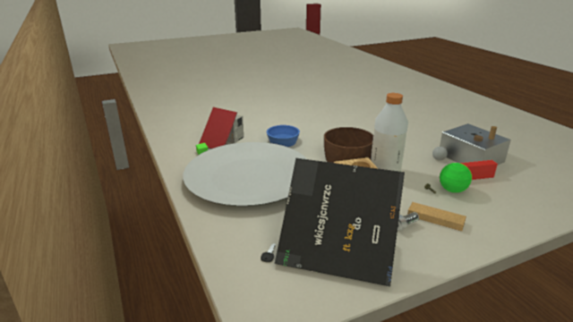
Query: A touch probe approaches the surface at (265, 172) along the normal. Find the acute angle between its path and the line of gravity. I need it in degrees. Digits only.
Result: 0
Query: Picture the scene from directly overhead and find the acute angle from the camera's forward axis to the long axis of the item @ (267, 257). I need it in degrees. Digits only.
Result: 19
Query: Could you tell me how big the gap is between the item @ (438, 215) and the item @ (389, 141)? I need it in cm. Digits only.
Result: 9.7
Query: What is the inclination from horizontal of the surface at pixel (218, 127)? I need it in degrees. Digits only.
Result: 48
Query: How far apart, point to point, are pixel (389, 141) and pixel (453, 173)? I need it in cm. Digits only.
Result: 12.7
